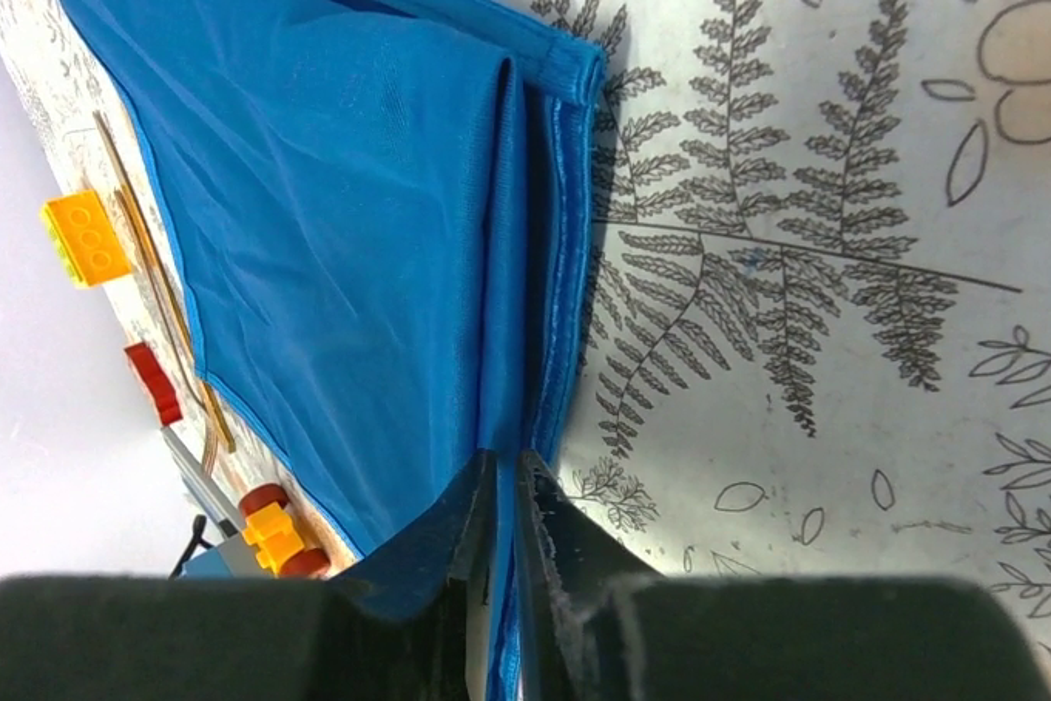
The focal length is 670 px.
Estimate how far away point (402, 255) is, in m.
0.163
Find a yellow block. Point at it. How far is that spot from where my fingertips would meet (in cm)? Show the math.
Where the fingertips would meet: pixel (504, 460), depth ≈ 14.9 cm
Yellow block: pixel (90, 250), depth ≈ 47.7 cm
Forward = object depth - fingertip depth = 47.7 - 14.9 = 32.8 cm
Right of the fingertips ≈ -30.0 cm
Down from the fingertips ≈ -11.0 cm
Total distance = sqrt(forward^2 + right^2 + down^2) = sqrt(32.8^2 + (-30.0)^2 + (-11.0)^2) = 45.8 cm
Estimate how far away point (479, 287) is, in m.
0.134
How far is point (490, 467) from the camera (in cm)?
13.0
